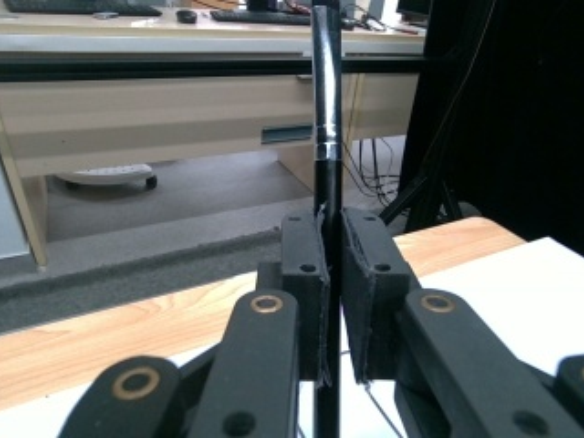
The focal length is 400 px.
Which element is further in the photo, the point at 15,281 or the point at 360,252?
the point at 15,281

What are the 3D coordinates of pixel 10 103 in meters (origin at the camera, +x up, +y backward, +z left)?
(0.312, -1.050, 0.757)

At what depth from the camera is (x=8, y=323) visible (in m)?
1.11

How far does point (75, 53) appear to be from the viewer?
102.7 centimetres

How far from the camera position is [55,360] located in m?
0.33

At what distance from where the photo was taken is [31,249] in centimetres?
127.0

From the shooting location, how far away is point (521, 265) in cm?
48.0

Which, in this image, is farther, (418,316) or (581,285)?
(581,285)

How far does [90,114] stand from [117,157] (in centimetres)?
15.9

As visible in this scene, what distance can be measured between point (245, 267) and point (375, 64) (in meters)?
0.78

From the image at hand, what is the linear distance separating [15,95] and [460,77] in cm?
132.2

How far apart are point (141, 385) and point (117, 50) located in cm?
120.6

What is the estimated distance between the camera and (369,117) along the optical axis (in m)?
1.66

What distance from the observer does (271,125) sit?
145.9 centimetres

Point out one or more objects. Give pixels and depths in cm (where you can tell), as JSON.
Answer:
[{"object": "wooden desk", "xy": [139, 110], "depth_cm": 121.8}, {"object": "silver band", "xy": [323, 101]}]

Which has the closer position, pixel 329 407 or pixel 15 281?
pixel 329 407

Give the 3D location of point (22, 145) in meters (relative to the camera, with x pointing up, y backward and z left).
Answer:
(0.211, -1.117, 0.768)

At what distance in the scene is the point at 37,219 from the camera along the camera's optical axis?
51.99 inches
